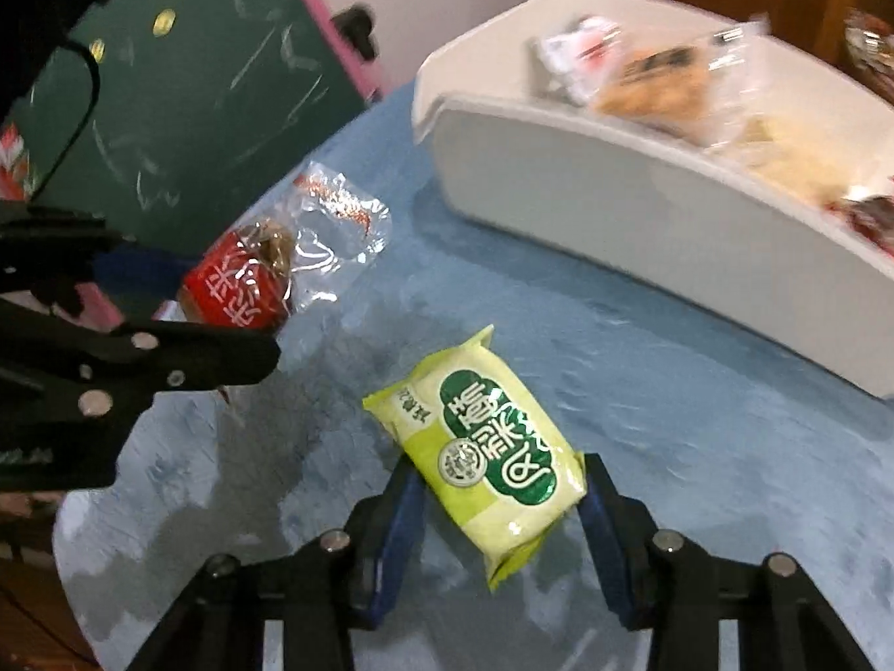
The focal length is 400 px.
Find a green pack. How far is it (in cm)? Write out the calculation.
Location: (470, 426)
Endpoints: (433, 490), (544, 412)
Size in the image = √((544 - 433)² + (490 - 412)²) = 136 px
True size ≈ 3.8 cm
Distance = focal length × true size / size in the image = 400 × 3.8 / 136 = 11.2 cm
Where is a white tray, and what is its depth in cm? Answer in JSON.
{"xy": [628, 197], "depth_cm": 14.5}
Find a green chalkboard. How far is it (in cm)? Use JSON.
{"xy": [204, 114], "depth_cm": 34.0}
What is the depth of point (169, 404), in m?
0.184
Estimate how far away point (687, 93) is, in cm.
16.6
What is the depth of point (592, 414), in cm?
16.7
